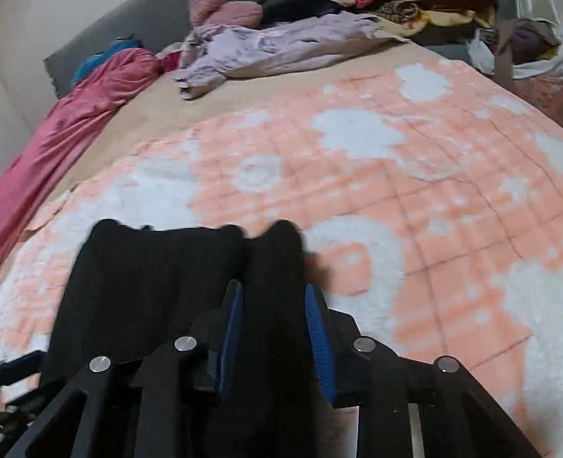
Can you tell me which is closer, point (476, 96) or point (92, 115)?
point (476, 96)

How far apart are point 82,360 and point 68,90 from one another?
90.18 inches

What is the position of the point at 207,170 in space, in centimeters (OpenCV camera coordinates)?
(-9.4, -7.4, 34.8)

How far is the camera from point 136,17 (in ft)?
4.304

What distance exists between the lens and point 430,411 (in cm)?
5.7

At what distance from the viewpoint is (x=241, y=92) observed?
56.3 cm

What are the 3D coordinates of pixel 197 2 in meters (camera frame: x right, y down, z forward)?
(-0.456, -1.243, 1.143)

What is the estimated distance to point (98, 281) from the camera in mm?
193

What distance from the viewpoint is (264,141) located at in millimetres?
363

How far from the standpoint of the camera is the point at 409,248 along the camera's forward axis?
0.617 feet

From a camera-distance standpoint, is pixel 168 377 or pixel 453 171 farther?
pixel 453 171

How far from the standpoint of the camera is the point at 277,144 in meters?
0.347

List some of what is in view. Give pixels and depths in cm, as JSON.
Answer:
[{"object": "peach blanket", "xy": [461, 202], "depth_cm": 19.8}]

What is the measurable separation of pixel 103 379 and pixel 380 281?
167mm

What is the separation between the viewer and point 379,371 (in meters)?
0.066

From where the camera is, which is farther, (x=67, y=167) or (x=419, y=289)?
(x=67, y=167)

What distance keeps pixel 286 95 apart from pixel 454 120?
0.301 m

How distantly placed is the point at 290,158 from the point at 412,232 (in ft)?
0.545
